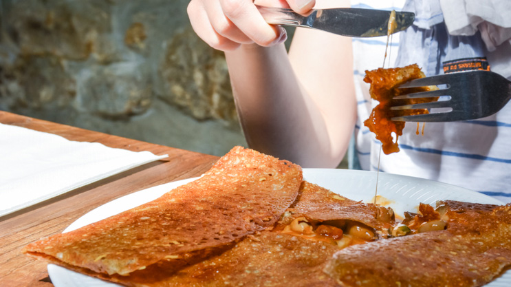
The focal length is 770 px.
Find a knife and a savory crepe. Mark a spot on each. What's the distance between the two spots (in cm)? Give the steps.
Knife: at (341, 20), depth: about 49.9 cm
Savory crepe: at (301, 247), depth: about 45.5 cm
Offset in the image plane: about 14.6 cm
Depth offset = 49.9 - 45.5 = 4.4 cm
Straight-line distance = sqrt(offset in the image plane^2 + depth offset^2) = sqrt(14.6^2 + 4.4^2) = 15.2 cm
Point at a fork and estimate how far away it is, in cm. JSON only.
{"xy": [475, 93], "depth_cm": 50.1}
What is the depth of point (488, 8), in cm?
62.5
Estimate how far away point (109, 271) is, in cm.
40.4
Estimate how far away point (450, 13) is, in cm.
64.2
